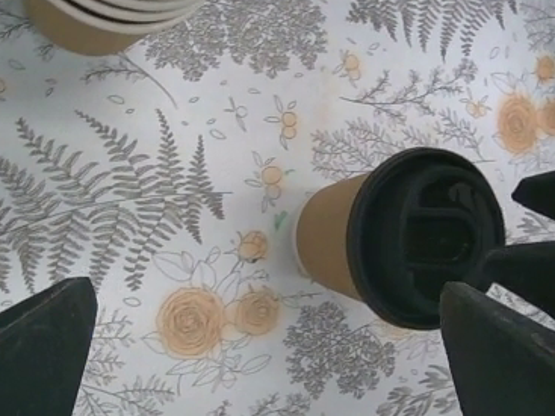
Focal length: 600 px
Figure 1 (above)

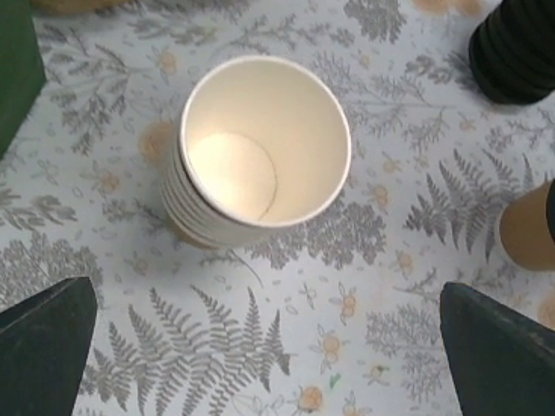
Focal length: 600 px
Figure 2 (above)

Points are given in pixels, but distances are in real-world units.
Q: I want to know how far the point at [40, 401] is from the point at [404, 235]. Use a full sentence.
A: The segment joining the point at [40, 401] and the point at [404, 235] has a length of 40.9 centimeters.
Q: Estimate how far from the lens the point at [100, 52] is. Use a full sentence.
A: The camera is separated from the point at [100, 52] by 45.8 centimeters.
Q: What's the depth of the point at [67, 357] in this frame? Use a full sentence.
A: Measured from the camera, the point at [67, 357] is 13.1 centimeters away.
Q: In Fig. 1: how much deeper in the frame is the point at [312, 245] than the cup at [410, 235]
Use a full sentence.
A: From the camera, the point at [312, 245] is more distant than the cup at [410, 235] by 5.7 centimeters.
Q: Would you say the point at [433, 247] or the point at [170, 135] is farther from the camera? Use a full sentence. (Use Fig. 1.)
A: Comparing the point at [433, 247] with the point at [170, 135], the object at greater depth is the point at [170, 135].
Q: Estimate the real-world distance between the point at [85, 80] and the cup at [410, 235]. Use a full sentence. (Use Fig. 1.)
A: The direct distance between the point at [85, 80] and the cup at [410, 235] works out to 18.5 centimeters.
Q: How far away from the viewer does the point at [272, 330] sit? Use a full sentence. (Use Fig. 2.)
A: The distance from the camera to the point at [272, 330] comes out to 44.7 centimeters.
